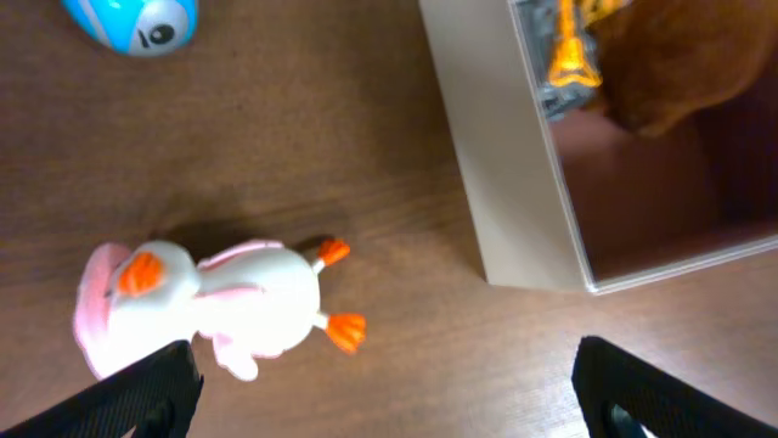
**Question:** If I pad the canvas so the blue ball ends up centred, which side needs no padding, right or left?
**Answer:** right

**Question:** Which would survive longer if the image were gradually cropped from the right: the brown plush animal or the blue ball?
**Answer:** the blue ball

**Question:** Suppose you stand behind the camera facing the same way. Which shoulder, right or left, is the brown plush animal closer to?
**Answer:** right

